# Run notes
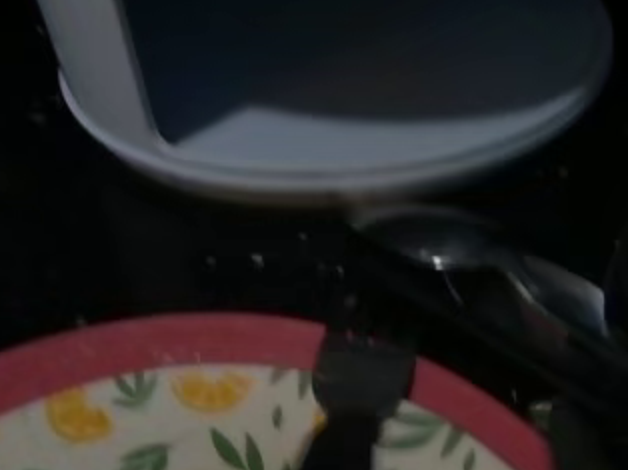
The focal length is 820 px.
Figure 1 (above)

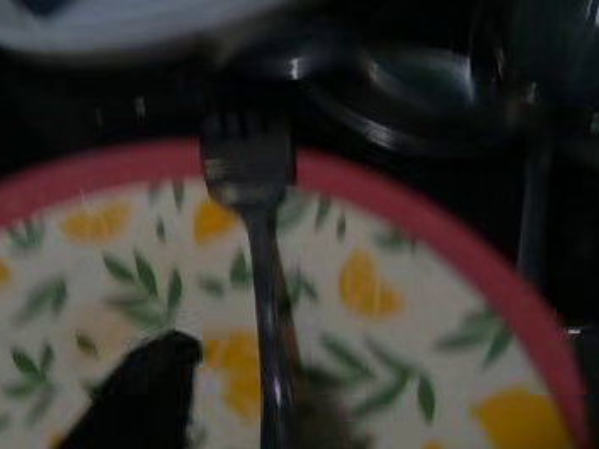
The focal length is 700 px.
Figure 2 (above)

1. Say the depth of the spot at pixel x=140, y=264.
Around 7.0 inches.
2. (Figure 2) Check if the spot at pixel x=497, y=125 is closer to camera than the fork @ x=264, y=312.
No.
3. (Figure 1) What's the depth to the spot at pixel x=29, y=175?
12.1 inches.
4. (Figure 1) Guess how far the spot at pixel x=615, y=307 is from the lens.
I'd say 8.1 inches.
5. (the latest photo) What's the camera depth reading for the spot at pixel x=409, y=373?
About 5.4 inches.
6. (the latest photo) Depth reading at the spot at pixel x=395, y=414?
Roughly 5.3 inches.
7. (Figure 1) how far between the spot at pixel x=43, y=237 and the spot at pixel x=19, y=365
Around 2.8 inches.
